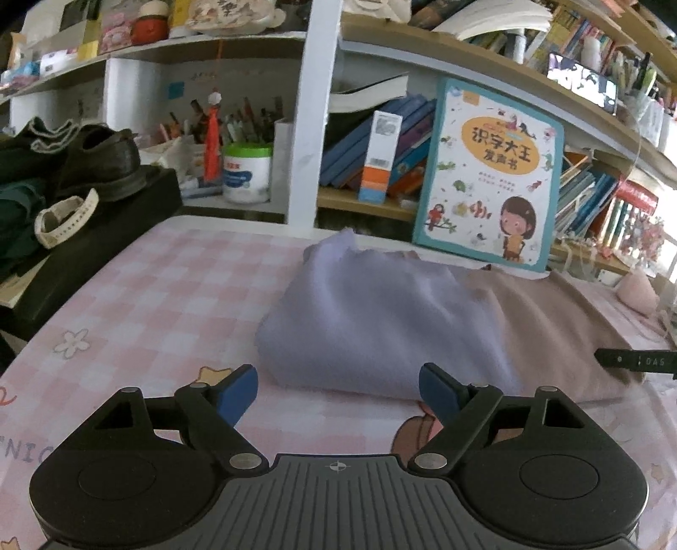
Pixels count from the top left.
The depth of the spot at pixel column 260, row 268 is 13 inches.
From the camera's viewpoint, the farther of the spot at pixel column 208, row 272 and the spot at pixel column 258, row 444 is the spot at pixel column 208, row 272.
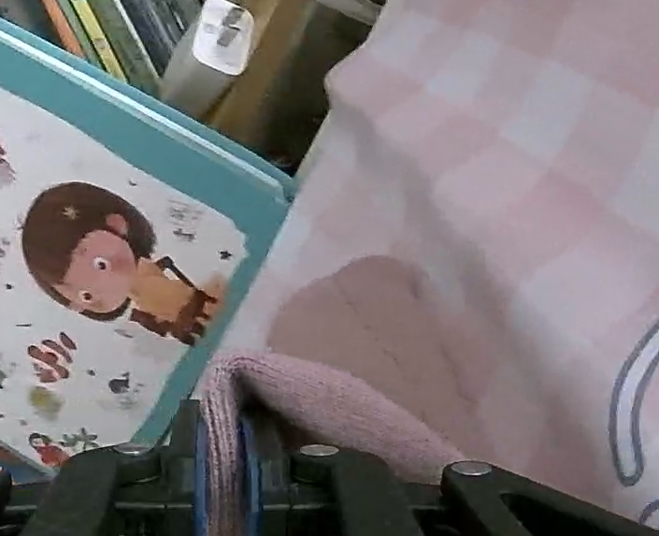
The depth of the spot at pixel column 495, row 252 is 7 inches.
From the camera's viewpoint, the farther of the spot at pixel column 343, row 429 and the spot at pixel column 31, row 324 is the spot at pixel column 31, row 324.
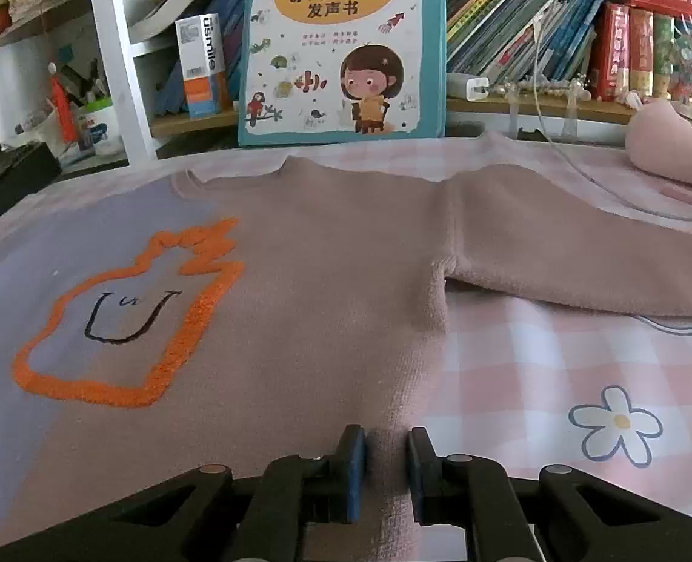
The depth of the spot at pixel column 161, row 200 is 16 inches.
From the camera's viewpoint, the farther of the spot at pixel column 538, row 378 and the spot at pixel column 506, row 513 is the spot at pixel column 538, row 378.
